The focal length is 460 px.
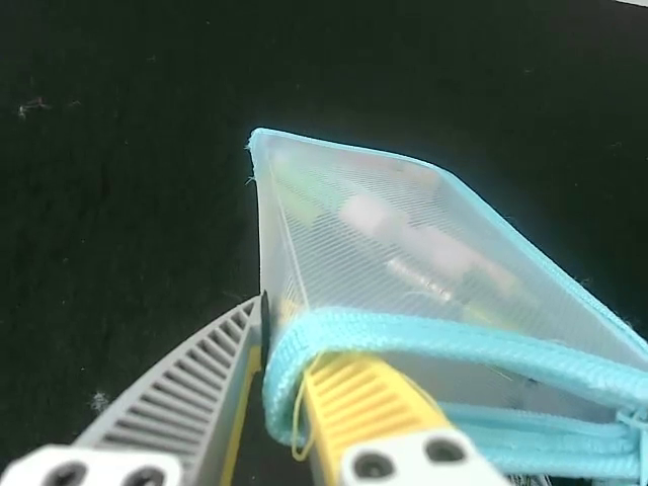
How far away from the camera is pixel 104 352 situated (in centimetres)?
24.1

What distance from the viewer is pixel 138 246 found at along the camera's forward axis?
0.271 meters

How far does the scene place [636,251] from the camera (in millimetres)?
315

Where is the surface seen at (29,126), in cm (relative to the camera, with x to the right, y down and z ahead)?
(-18.0, -7.1, 29.4)

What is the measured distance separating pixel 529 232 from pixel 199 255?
215mm

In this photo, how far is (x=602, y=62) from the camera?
0.401m

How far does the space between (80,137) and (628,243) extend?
37.2cm

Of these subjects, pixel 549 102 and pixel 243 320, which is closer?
pixel 243 320

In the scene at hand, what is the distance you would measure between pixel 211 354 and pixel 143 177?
21.6 cm

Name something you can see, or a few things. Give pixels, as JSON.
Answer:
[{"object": "translucent light-blue mesh pouch", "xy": [406, 233]}]

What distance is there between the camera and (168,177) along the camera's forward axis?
0.295 meters

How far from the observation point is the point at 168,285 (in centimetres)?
26.3

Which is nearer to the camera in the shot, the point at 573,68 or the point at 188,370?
the point at 188,370

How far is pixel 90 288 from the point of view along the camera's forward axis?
10.10 inches

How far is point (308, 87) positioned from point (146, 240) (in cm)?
16.3

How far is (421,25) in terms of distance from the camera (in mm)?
391

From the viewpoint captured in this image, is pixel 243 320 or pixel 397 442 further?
pixel 243 320

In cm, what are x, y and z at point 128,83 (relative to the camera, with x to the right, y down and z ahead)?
(-12.8, -10.7, 32.1)
